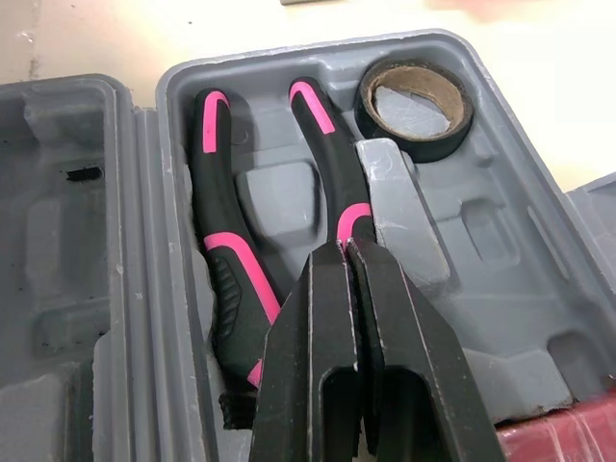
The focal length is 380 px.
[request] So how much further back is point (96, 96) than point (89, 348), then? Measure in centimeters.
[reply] 2.3 cm
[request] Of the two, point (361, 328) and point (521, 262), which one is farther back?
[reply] point (521, 262)
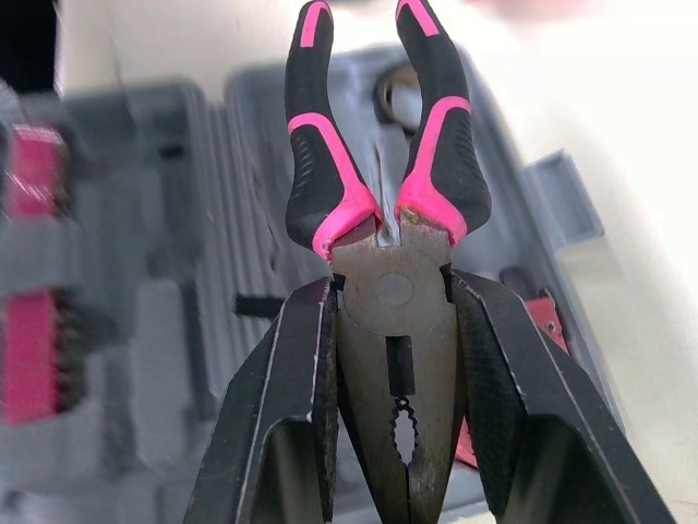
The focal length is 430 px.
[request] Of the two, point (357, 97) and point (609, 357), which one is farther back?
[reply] point (357, 97)
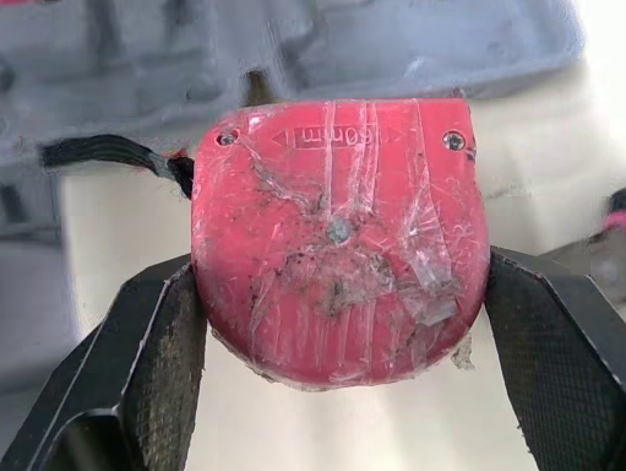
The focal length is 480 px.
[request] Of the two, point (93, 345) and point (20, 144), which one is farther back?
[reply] point (20, 144)
